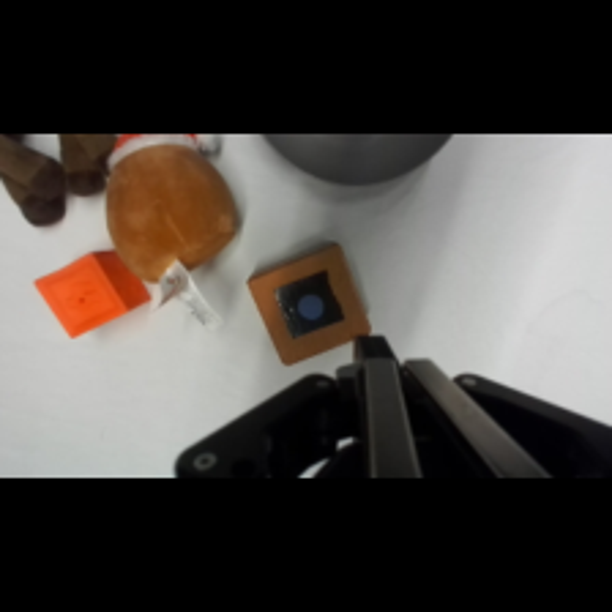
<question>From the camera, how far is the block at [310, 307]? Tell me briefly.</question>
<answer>The camera is separated from the block at [310, 307] by 0.298 m.</answer>
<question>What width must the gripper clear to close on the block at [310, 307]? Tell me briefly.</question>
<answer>The breadth of the block at [310, 307] is about 0.084 m.</answer>
